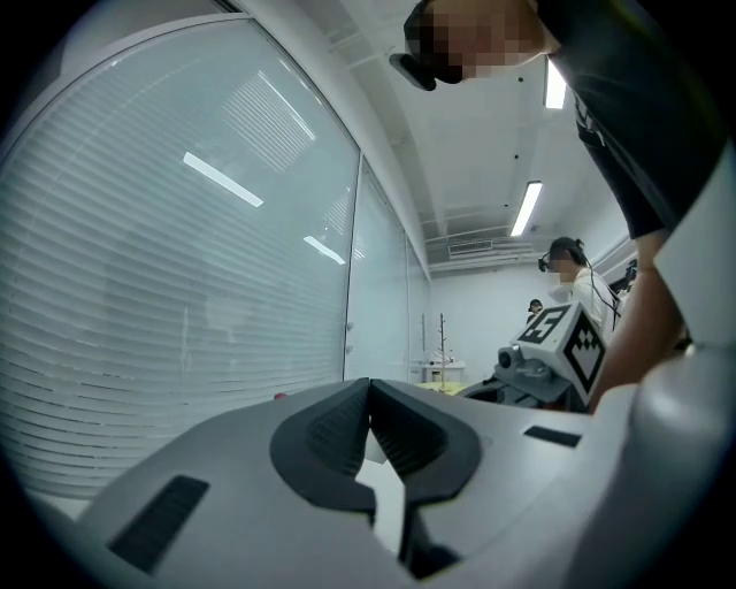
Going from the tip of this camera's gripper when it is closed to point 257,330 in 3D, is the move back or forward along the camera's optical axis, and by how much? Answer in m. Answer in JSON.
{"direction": "forward", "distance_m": 0.276}

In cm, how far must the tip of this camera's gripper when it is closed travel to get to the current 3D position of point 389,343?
110.1

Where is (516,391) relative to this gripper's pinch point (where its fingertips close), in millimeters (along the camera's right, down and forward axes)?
(130, 37, 9)

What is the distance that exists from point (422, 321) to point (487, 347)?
1.89 metres

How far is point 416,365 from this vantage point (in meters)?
1.95

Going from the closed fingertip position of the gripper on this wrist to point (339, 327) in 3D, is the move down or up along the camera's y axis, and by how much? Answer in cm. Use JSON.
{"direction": "down", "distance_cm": 7.9}

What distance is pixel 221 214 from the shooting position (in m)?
0.31

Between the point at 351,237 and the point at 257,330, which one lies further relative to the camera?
the point at 351,237

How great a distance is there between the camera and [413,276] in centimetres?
208.4

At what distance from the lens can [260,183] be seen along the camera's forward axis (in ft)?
1.31

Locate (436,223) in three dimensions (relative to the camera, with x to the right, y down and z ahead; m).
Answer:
(1.339, -1.401, 3.162)

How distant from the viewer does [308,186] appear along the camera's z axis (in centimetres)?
57.7

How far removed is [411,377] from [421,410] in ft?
6.04

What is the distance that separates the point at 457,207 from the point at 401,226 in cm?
174.3

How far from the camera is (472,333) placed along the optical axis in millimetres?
3287

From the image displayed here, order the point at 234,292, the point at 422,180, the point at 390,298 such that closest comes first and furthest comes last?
the point at 234,292
the point at 390,298
the point at 422,180

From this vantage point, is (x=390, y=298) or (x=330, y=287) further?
(x=390, y=298)

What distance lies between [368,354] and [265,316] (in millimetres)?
597

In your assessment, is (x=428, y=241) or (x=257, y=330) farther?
(x=428, y=241)

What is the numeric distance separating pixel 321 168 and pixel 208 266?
62.1cm

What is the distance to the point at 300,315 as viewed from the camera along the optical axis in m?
0.52

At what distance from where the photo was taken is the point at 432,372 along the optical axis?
2.44 metres

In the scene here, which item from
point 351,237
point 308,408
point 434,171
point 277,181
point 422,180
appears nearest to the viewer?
point 308,408

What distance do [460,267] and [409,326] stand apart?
2.51 m

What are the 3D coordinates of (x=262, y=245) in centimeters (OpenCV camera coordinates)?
(-28.4, -13.2, 41.5)

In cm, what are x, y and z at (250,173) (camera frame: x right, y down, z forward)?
(-32.8, -33.7, 36.7)

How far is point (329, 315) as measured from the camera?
63.7 cm
